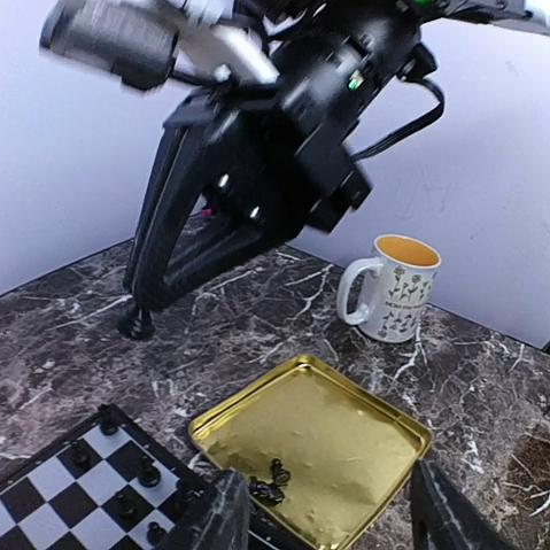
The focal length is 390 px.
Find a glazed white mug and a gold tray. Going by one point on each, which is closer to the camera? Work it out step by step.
Glazed white mug: pixel (401, 271), depth ~ 44.8 cm
Gold tray: pixel (349, 449), depth ~ 34.7 cm
Depths: 34.7 < 44.8
Closer: gold tray
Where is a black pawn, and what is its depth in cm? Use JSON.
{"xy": [150, 475], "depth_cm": 26.0}
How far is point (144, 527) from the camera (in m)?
0.226
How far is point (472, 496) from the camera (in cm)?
31.3
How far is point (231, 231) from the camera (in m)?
0.172
